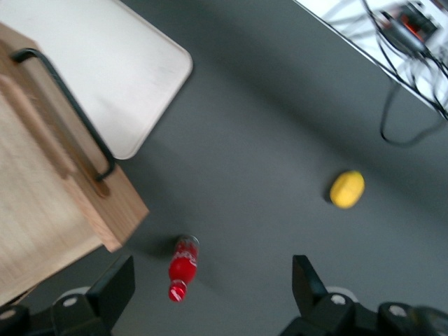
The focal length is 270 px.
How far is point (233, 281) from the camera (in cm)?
64.3
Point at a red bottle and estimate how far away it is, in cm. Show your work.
Position in the image: (184, 262)
Edges: (170, 265), (195, 271)
Apparent span = sqrt((195 - 170)^2 + (271 - 265)^2) = 26 px
True span: about 4.9 cm
Distance = focal length * true span / apparent span = 270 * 4.9 / 26 = 50.9 cm
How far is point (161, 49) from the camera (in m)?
0.550
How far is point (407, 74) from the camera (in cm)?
58.6
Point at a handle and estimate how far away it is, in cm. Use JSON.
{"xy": [24, 54], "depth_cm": 28.8}
